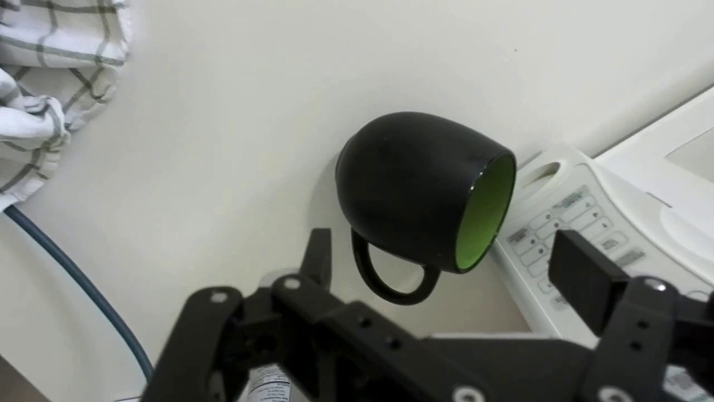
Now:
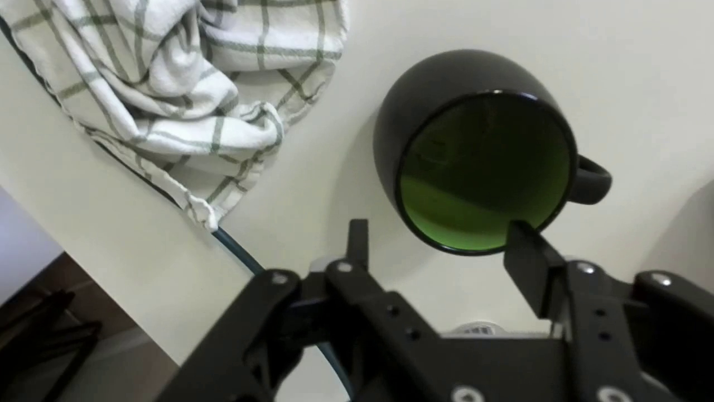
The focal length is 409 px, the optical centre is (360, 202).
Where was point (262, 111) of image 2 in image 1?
[46, 105]
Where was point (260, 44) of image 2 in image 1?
[39, 43]
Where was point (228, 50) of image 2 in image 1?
[8, 45]
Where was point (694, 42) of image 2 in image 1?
[433, 83]
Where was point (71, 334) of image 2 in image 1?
out of view
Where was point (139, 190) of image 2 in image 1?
out of view
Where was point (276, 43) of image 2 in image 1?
[56, 44]
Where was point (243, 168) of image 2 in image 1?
[36, 156]
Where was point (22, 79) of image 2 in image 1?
out of view
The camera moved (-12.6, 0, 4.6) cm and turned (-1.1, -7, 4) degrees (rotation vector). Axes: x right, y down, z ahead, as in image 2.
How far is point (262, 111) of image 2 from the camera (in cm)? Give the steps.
In image 1: (46, 105)
Lens distortion: small
Without the rotation = (46, 105) rotated by (1.1, 7, -4) degrees = (112, 124)
Shift in x = 112 − 262 = -150 px
Pixels from centre = 112 − 360 = -248 px
Depth = (focal length × move right − pixels from centre × move ahead) / shift = (409 × (-12.6) − (-248) × 4.6) / (-150) = (-5153.4 − (-1140.8)) / (-150) = -4012.6 / (-150) = 26.8 cm
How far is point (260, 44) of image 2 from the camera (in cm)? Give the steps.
In image 1: (39, 43)
Lens distortion: small
Without the rotation = (39, 43) rotated by (1.1, 7, -4) degrees = (102, 67)
Shift in x = 102 − 260 = -158 px
Pixels from centre = 102 − 360 = -258 px
Depth = (focal length × move right − pixels from centre × move ahead) / shift = (409 × (-12.6) − (-258) × 4.6) / (-158) = (-5153.4 − (-1186.8)) / (-158) = -3966.6 / (-158) = 25.1 cm
